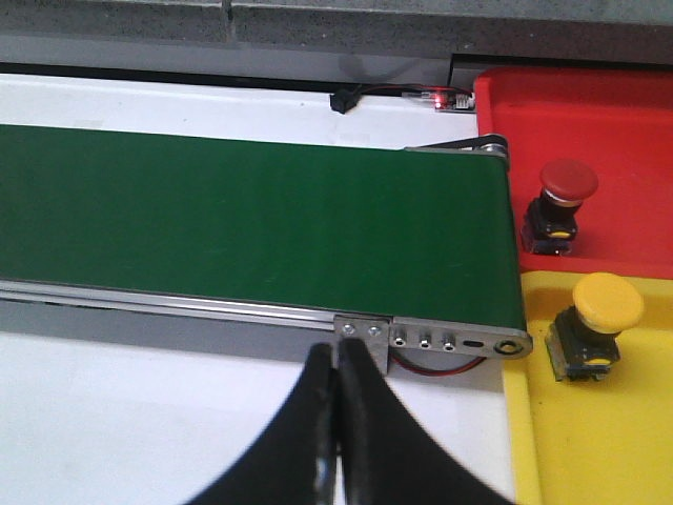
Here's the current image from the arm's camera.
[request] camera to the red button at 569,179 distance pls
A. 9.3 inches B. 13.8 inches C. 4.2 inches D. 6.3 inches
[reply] B
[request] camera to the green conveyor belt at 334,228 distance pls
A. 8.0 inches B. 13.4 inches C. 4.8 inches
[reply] B
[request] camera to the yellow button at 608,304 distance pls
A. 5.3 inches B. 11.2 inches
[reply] B
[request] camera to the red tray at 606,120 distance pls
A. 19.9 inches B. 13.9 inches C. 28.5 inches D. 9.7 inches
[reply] A
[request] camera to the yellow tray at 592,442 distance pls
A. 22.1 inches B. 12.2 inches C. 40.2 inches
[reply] B
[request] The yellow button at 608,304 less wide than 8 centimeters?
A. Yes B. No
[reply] A
